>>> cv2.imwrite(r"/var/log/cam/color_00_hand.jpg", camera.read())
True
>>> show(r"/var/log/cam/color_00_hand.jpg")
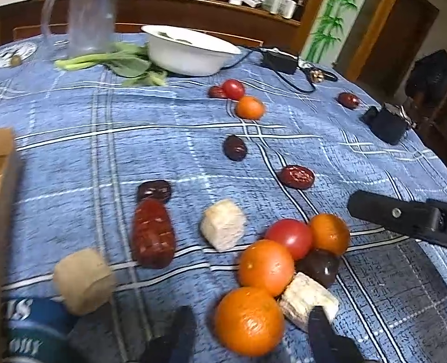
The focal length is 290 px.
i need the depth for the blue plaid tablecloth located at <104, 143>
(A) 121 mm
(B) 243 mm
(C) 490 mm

B

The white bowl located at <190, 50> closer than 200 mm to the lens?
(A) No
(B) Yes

A

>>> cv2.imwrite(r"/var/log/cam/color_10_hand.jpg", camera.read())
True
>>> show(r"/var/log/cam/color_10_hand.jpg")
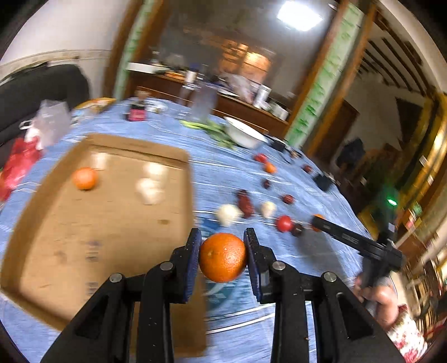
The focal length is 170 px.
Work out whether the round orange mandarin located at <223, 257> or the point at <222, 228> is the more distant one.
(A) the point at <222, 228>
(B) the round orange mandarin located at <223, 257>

A

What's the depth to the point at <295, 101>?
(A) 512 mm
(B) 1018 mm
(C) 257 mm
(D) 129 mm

B

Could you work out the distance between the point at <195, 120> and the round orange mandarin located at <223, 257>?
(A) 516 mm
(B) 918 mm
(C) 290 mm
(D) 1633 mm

A

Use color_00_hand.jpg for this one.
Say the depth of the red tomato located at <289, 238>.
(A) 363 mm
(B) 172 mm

B

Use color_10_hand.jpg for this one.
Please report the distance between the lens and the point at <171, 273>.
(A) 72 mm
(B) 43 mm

A

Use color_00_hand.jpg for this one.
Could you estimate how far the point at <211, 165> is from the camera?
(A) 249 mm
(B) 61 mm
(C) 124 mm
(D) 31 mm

A

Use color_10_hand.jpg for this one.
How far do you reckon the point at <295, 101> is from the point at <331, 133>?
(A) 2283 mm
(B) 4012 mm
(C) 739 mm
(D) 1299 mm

B

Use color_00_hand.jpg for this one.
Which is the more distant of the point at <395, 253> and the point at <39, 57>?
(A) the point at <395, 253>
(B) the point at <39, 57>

B

